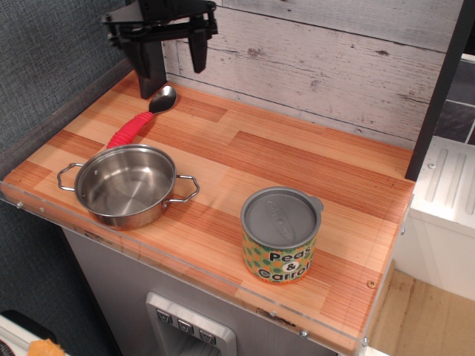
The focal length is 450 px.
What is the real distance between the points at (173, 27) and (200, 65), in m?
0.04
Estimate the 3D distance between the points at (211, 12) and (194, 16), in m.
0.02
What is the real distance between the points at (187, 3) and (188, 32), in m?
0.03
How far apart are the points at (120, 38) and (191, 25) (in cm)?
6.8
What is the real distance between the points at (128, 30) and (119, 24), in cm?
1.1
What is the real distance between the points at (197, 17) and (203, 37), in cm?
1.9
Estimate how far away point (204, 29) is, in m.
0.42
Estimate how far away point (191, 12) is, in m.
0.41
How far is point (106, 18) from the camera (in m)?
0.41
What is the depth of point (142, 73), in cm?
44.7
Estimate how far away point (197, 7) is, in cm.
41.1
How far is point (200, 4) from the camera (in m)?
0.41
